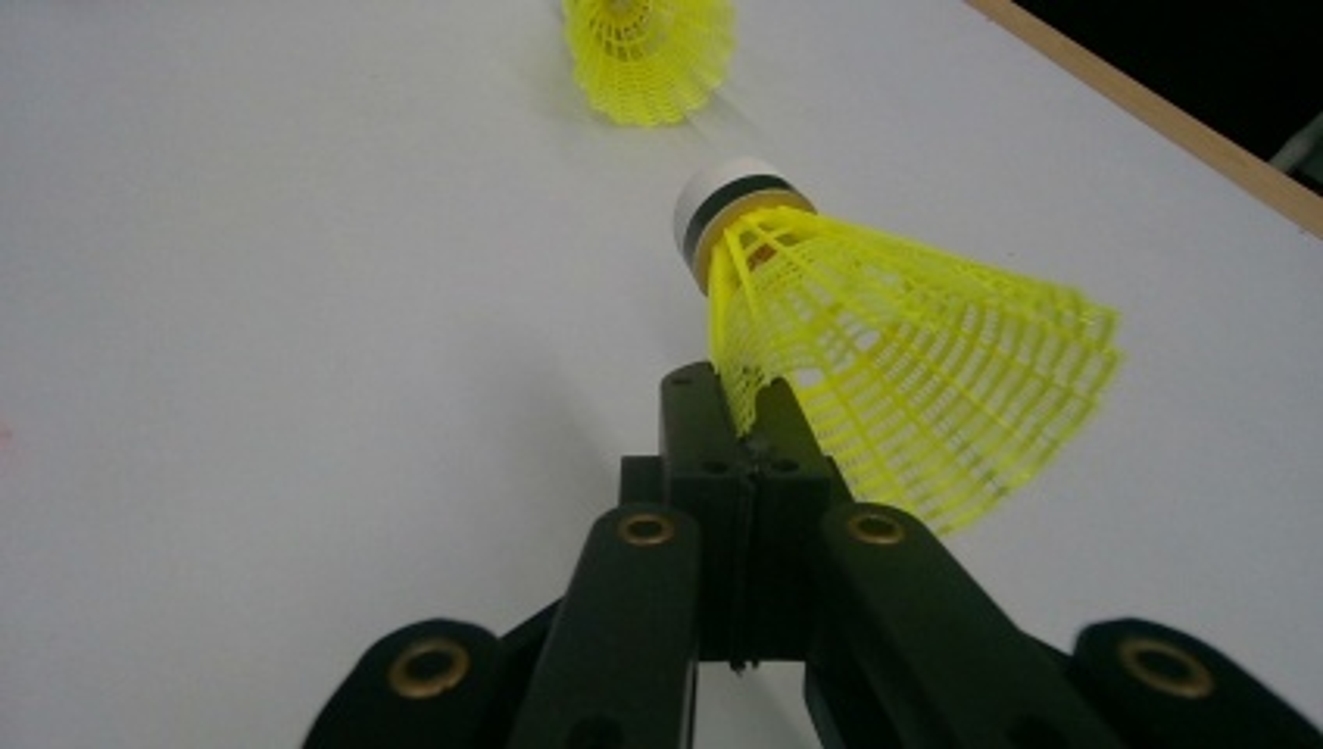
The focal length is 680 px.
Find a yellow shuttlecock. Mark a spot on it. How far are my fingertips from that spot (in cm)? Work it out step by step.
Where the fingertips would meet: at (714, 413), depth ≈ 11.2 cm
Yellow shuttlecock: at (650, 45), depth ≈ 28.5 cm
Ahead = object depth − fingertip depth = 28.5 − 11.2 = 17.3 cm
Right of the fingertips ≈ -1.3 cm
Down from the fingertips ≈ -14.5 cm
Straight-line distance = √(ahead² + right² + down²) = √(17.3² + (-1.3)² + (-14.5)²) = 22.6 cm
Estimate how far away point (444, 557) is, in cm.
16.1
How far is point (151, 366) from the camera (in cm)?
17.5
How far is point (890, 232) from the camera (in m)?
0.262
